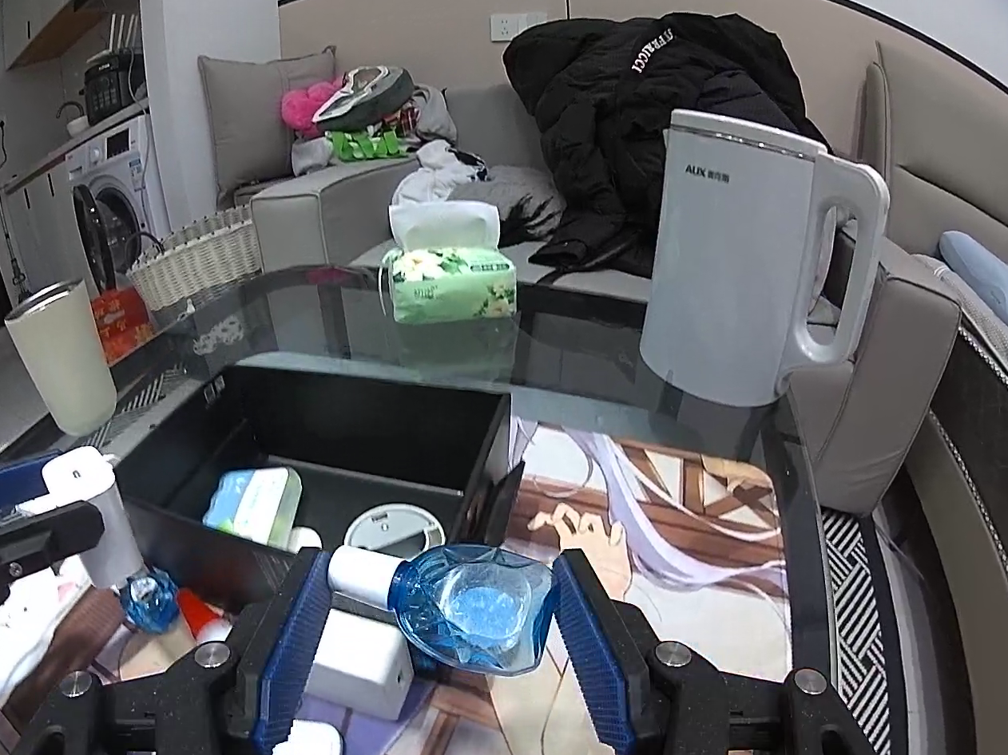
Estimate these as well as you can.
Can you estimate how wide the green tissue pack at x=460, y=278 actually is? Answer in inches. Just the number.
=> 4.9
The beige tumbler and the blue bottle at x=474, y=606: which of them is farther from the lens?
=> beige tumbler
